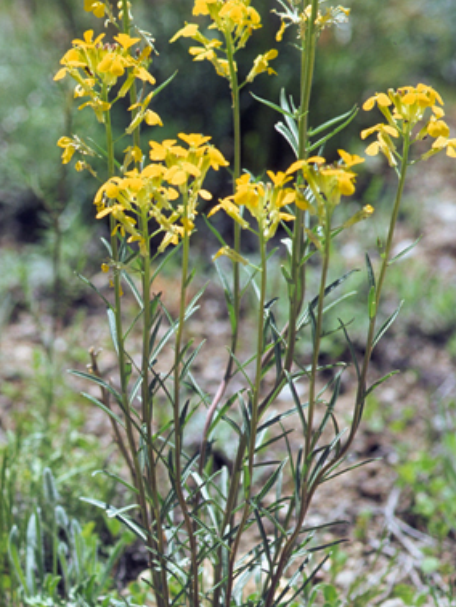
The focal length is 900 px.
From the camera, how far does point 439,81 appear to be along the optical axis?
4600 millimetres

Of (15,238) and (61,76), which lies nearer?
(61,76)

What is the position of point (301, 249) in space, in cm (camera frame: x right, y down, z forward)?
(11, -8, 139)

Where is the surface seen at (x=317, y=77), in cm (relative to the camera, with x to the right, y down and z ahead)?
(36, -91, 359)

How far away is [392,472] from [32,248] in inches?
59.7

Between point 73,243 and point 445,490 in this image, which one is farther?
point 73,243

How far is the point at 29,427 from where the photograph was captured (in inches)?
97.1

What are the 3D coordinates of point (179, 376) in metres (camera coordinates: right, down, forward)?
(-0.08, 0.12, 1.46)

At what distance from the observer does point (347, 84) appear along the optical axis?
3.72 metres

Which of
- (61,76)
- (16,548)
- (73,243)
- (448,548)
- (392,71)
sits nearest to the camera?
(61,76)

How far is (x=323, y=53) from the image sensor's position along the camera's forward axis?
3.80 metres

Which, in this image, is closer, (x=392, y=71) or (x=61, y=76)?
(x=61, y=76)

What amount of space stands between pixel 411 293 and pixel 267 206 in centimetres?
196

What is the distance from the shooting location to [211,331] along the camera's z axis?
3198mm

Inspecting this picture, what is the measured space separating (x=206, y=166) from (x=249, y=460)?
490mm

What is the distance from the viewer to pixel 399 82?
4.02 metres

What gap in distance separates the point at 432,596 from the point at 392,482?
51 cm

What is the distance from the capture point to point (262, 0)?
3860mm

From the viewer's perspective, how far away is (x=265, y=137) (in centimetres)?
358

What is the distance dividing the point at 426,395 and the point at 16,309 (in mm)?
1450

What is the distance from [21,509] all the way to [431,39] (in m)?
3.48

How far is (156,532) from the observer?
60.6 inches

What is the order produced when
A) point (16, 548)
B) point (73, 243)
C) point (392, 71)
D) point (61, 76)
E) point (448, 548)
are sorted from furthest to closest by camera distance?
point (392, 71) > point (73, 243) > point (448, 548) > point (16, 548) > point (61, 76)
